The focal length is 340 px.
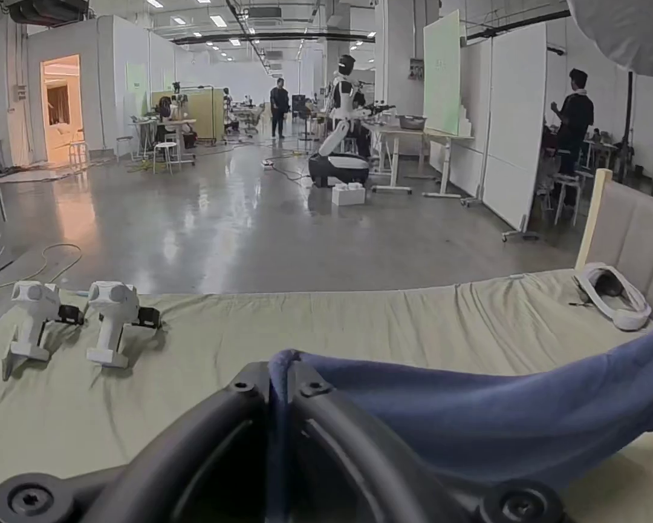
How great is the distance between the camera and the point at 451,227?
9.772 ft

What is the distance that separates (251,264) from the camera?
2254mm

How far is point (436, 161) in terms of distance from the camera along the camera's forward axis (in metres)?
4.767

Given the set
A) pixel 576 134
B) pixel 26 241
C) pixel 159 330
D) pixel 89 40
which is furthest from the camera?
pixel 89 40

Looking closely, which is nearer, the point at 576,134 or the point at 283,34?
the point at 576,134

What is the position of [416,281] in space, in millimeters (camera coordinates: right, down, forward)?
(565, 133, 2119)

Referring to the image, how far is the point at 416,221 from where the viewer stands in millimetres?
3074

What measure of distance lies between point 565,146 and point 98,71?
7.488 metres

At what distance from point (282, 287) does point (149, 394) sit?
1.438 metres

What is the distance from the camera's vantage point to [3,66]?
11.706 feet

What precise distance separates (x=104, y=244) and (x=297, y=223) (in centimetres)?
165.7

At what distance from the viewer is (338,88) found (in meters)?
3.495

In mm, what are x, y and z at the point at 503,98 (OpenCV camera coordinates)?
(1732, -1463, 2756)

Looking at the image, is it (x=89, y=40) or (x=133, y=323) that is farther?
(x=89, y=40)

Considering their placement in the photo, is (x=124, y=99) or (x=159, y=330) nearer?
(x=159, y=330)

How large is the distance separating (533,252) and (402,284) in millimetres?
1311

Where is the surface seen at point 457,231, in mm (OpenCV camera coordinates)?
(1153, -238, 2895)

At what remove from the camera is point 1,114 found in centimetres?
390.8

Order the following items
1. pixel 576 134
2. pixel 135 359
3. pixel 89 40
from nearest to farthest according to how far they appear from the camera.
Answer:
pixel 135 359 → pixel 576 134 → pixel 89 40

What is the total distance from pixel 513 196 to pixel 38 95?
7.880m

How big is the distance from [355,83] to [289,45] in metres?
3.322

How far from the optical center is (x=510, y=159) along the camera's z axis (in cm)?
279.4

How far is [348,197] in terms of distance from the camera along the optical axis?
3406mm
